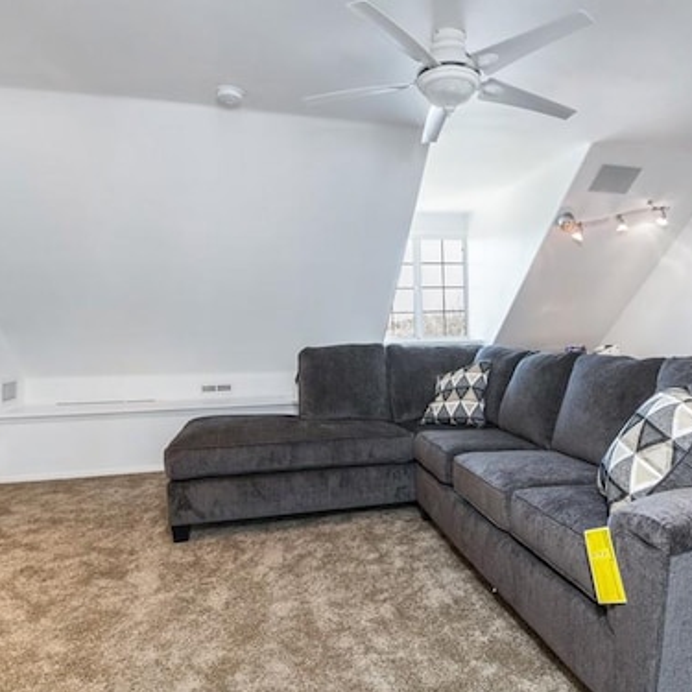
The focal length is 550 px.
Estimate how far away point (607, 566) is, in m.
1.44
